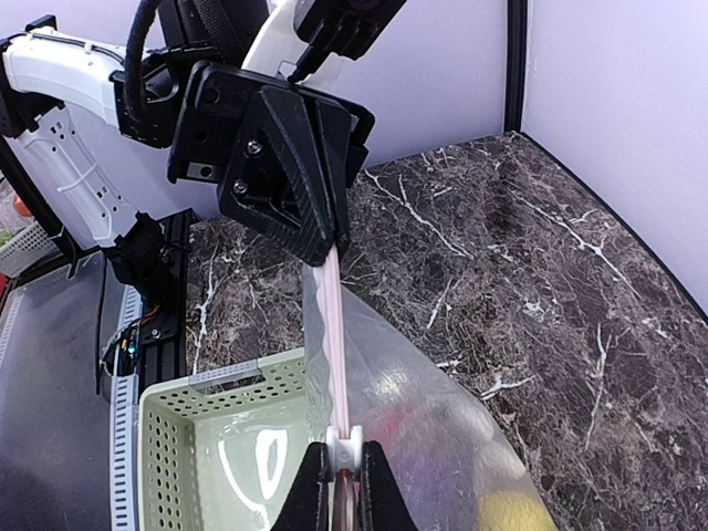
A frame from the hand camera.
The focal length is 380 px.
Is it the case that pixel <157, 433> is closer to the camera than pixel <565, 83>?
A) Yes
B) No
A
Is it the case that pixel <389, 204> is closer to the camera than pixel <319, 128>?
A) Yes
B) No
B
Is it the case that pixel <518, 97> is closer to the camera than pixel <545, 341>?
A) No
B) Yes
A
What is the depth value of pixel <42, 266>?
A) 248 centimeters
B) 108 centimeters
C) 71 centimeters
D) 164 centimeters
C
Length of the straight line joining pixel <157, 433> and pixel <389, 204>?
A) 93 centimeters
B) 178 centimeters
C) 341 centimeters
D) 48 centimeters
D
how far is it pixel <42, 266> to pixel <518, 97>
A) 115 centimeters
B) 32 centimeters
C) 61 centimeters
A
Please determine how far apart pixel <545, 341> and pixel <565, 83> are.
A) 48 centimeters
B) 100 centimeters
A
